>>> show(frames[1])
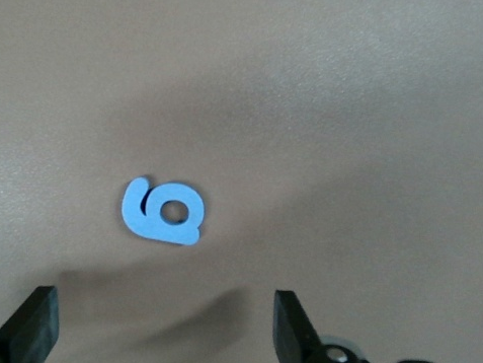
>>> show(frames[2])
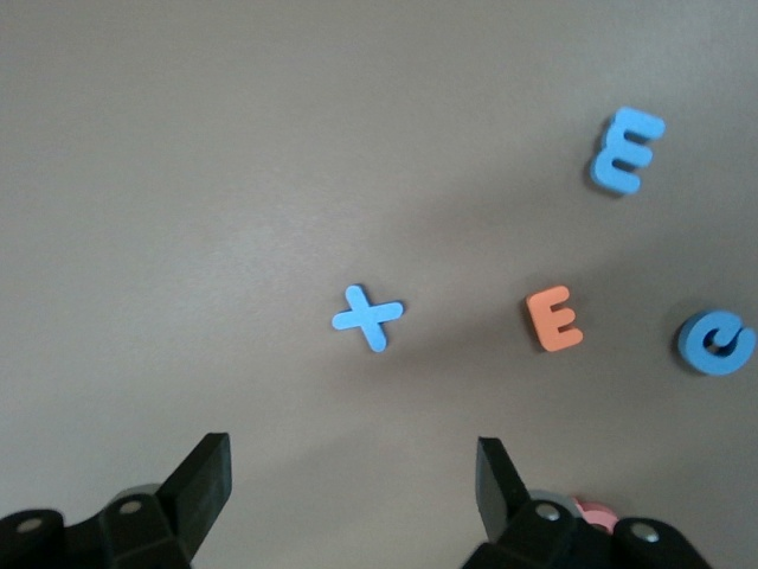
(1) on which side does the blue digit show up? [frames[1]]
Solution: left
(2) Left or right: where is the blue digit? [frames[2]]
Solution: right
